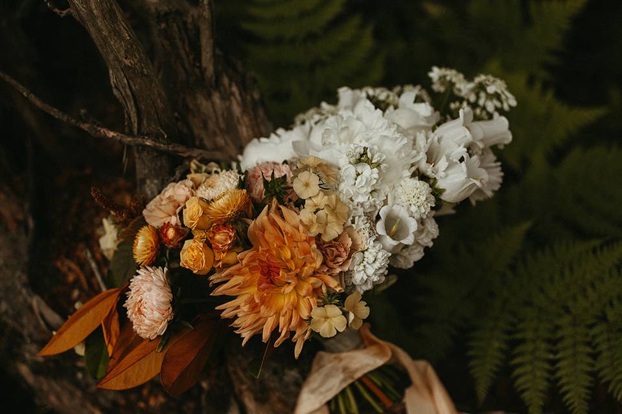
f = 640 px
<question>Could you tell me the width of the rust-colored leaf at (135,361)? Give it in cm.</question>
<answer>Approximately 4.3 centimetres</answer>
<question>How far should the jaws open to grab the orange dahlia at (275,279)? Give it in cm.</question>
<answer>Approximately 10.6 centimetres</answer>
